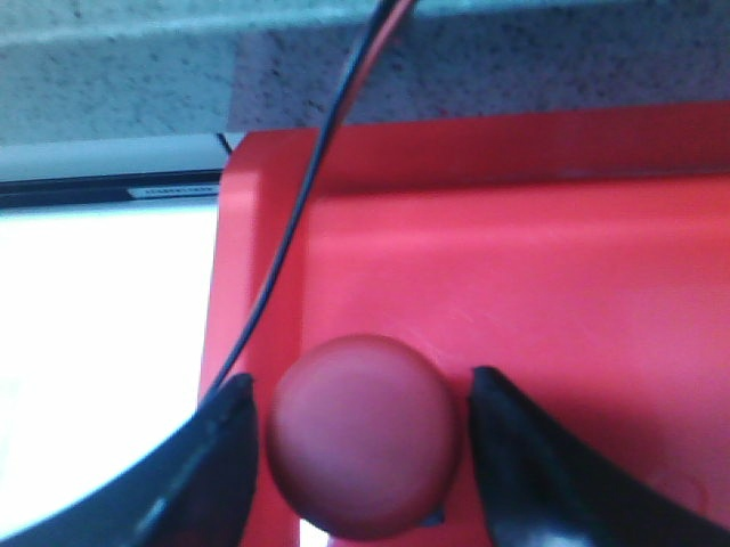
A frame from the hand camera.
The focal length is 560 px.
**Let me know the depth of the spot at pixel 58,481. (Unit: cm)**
~19.0 centimetres

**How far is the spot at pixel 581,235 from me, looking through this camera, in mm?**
~199 millimetres

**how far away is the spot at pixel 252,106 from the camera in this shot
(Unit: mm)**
~154 millimetres

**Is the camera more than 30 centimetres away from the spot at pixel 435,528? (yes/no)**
No

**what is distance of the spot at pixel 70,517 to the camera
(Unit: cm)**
~6.6 centimetres

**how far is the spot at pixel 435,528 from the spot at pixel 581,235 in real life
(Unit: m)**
~0.109 metres

